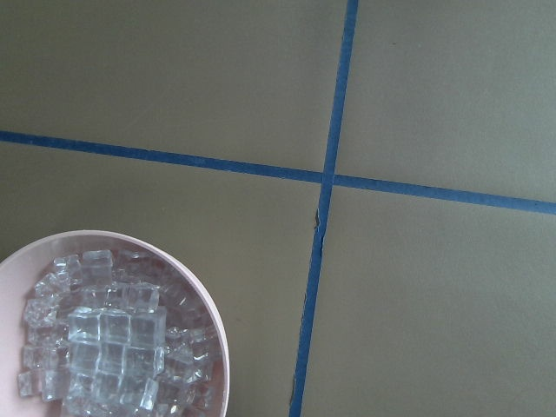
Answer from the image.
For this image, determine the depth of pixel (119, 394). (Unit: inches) 12.4 inches
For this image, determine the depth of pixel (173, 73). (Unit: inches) 15.2 inches
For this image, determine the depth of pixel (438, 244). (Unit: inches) 14.3 inches
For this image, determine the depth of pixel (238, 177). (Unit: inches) 14.9 inches
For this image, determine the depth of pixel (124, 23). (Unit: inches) 15.4 inches
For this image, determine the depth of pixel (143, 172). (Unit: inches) 15.1 inches
